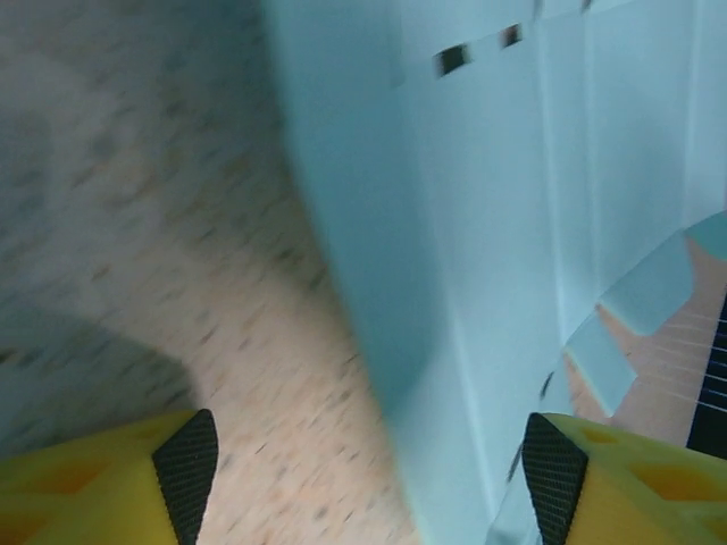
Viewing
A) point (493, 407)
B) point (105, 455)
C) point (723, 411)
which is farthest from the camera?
point (723, 411)

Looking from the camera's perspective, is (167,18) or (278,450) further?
(278,450)

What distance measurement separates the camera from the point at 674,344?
389mm

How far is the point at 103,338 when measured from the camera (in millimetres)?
82

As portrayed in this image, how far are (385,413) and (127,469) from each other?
0.285 feet

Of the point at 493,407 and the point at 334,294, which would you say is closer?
the point at 334,294

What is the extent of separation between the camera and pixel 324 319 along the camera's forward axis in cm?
11.7

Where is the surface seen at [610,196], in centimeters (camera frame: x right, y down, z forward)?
(13.2, -4.0, 23.4)

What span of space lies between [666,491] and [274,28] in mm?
112

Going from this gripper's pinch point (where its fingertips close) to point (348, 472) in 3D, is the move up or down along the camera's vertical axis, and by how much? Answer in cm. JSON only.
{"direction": "down", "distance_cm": 2.6}

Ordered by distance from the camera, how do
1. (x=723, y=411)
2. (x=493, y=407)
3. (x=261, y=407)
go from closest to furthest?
(x=261, y=407) < (x=493, y=407) < (x=723, y=411)

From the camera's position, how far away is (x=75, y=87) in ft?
0.238

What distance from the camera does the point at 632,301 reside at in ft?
0.898

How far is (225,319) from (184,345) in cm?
1.0

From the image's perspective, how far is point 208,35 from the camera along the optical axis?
0.280 feet

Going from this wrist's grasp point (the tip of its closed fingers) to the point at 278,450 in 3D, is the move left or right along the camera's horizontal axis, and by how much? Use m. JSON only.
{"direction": "left", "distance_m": 0.023}

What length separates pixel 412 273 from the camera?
13.7 cm

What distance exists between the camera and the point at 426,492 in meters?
0.162

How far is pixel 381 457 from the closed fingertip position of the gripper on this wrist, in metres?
0.054

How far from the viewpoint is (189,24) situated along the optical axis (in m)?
0.083

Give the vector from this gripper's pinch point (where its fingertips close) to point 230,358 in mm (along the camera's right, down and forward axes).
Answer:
(-31, -15, 7)

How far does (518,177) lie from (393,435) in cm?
10.5

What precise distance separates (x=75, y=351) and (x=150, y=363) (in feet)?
0.045

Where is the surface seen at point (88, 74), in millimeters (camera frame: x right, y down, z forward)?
(-46, -33, 73)

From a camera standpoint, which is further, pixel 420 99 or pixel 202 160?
pixel 420 99

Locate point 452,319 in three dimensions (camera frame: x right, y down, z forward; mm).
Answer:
(31, 17, 155)

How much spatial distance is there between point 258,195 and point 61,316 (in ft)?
0.144
